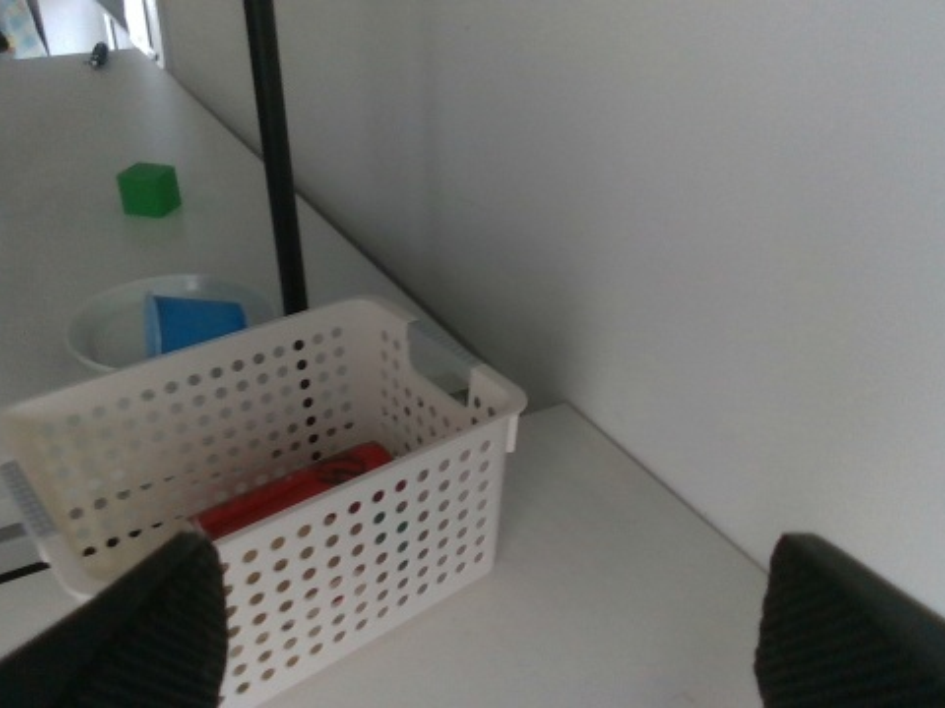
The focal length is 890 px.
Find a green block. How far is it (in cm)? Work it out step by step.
Position in the image: (146, 179)
Endpoints: (121, 189), (178, 189)
Size in the image = 178 - 121 = 57 px
Physical size: about 6.5 cm
Distance from the camera = focal length * physical size / size in the image = 890 * 6.5 / 57 = 101.5 cm
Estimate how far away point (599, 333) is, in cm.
68.8
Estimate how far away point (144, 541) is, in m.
0.61
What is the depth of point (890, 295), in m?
0.45
